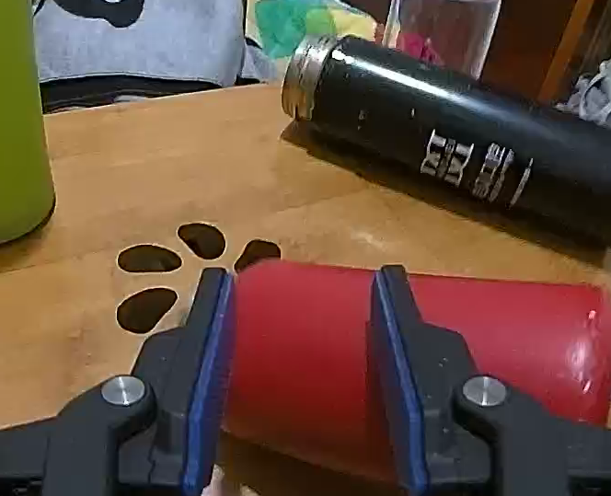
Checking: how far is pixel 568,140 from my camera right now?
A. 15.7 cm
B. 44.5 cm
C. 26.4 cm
C.
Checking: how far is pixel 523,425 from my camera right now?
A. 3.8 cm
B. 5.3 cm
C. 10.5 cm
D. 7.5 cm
D.
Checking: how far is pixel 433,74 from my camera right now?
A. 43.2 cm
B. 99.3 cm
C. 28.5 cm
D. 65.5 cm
C.
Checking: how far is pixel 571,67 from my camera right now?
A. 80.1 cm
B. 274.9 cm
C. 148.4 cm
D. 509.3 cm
C.
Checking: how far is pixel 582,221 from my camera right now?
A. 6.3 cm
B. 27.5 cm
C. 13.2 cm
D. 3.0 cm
B.
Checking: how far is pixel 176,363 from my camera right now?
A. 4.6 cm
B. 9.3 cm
B.
